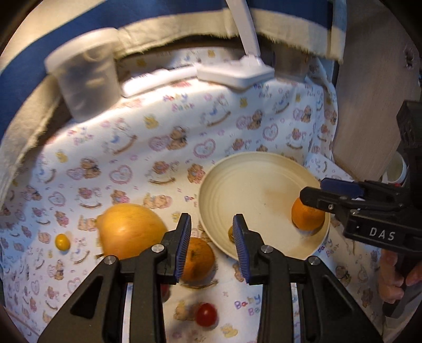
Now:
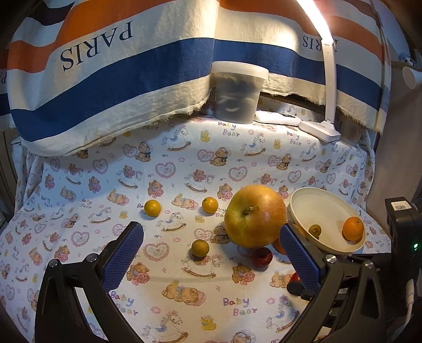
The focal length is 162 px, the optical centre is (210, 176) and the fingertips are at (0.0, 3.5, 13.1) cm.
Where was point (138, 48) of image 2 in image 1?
out of view
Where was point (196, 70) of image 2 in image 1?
[15, 99]
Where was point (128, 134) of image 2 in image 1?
[16, 184]
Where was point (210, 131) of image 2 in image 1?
[63, 148]
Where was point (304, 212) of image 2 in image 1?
[228, 196]
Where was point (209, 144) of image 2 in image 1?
[70, 162]
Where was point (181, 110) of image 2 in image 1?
[25, 148]
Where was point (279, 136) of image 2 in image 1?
[151, 109]
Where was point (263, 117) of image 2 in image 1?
[130, 89]
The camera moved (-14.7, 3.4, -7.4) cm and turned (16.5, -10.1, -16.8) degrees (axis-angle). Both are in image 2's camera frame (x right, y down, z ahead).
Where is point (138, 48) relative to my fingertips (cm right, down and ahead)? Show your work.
Same point in image 1: out of view, so can't triangulate
Depth by eye ≈ 15.4 cm
Right of the camera ≈ -9.8 cm
Down from the camera ≈ -17.6 cm
From the fingertips = (right, down, depth) - fingertips = (-9.8, -17.6, 15.4) - (0.0, 3.5, 13.1) = (-9.8, -21.1, 2.3) cm
Would the fingertips close on that exact spot? no
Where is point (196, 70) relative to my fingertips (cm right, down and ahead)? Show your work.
Same point in image 1: (15, 99)
Lens distortion: too large to triangulate
Depth by eye ≈ 19.2 cm
Right of the camera ≈ -2.0 cm
Down from the camera ≈ -14.9 cm
From the fingertips = (right, down, depth) - fingertips = (-2.0, -14.9, 19.2) - (0.0, 3.5, 13.1) = (-2.0, -18.4, 6.1) cm
Would the fingertips close on that exact spot? no
